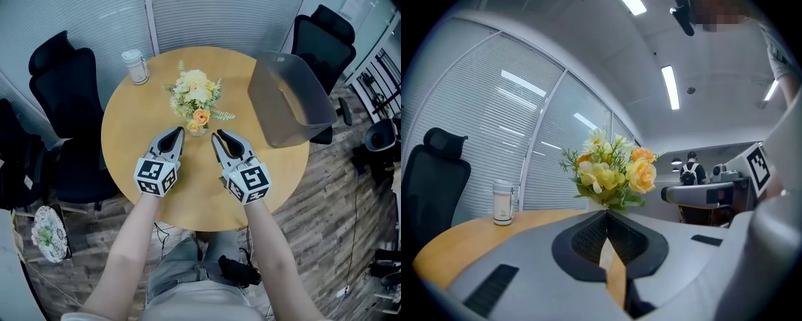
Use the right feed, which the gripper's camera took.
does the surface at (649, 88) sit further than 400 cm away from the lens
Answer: no
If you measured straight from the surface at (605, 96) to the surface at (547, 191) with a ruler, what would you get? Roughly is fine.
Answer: 186 cm
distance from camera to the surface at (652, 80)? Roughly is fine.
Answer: 190 cm
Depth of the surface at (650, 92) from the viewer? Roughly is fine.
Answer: 224 cm
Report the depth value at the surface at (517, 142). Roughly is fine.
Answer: 59 cm
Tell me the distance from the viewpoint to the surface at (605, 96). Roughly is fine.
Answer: 165 cm
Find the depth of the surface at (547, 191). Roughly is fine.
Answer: 73 cm
